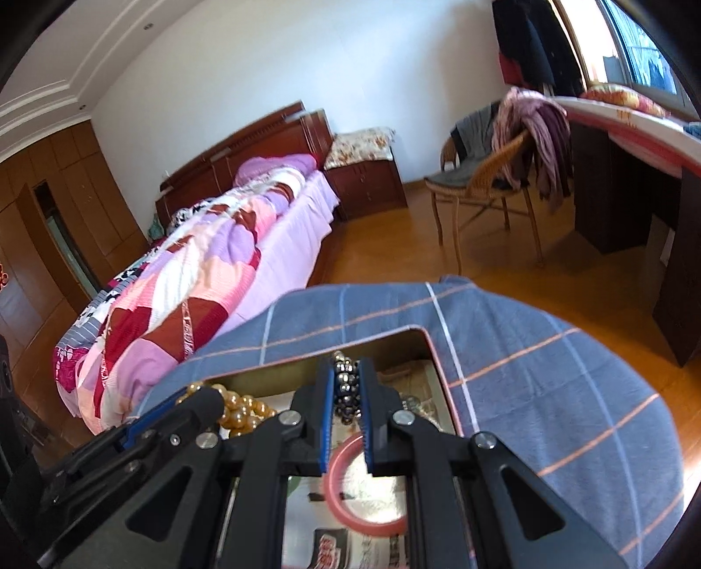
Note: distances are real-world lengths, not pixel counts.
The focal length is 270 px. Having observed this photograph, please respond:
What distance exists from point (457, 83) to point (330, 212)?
5.063 feet

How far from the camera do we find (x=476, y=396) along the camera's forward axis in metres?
0.159

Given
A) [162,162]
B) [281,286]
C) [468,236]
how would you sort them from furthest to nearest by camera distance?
[162,162] → [468,236] → [281,286]

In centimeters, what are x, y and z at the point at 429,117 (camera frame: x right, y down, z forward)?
(70.6, -146.8, 172.2)

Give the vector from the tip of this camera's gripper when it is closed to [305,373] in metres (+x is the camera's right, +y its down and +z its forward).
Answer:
(-0.030, 0.022, 0.074)

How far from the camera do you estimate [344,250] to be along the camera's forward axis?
172.0cm

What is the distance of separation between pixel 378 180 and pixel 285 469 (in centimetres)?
198.3

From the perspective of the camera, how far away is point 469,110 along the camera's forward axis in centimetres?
160.7

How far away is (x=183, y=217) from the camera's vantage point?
6.229ft

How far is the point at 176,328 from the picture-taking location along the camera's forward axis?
54.1 centimetres

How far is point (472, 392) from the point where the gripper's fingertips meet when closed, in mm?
100

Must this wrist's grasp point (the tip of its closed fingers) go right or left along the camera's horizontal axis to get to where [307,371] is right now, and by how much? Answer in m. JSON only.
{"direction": "left", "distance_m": 0.028}

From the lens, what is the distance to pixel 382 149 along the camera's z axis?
165.5 centimetres

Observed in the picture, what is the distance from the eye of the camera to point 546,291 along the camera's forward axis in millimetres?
884

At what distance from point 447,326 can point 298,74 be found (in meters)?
2.354

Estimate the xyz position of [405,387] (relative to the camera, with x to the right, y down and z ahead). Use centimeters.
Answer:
(4.7, 6.5, 18.7)

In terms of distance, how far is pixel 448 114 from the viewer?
1.677m

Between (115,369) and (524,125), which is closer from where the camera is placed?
(115,369)

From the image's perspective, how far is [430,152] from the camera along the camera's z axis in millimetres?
1921

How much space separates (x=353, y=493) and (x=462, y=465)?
110 mm

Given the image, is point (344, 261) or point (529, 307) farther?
point (344, 261)

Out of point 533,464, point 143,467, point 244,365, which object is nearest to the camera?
point 143,467

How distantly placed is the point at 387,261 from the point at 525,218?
91.1 cm

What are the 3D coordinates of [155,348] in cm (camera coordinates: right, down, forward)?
(-41.7, 11.1, 48.8)

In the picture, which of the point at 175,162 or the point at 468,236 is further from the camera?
the point at 175,162

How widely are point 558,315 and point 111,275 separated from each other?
378.6 centimetres

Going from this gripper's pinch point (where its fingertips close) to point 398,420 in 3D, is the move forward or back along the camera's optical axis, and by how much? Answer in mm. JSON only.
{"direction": "back", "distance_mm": 52}
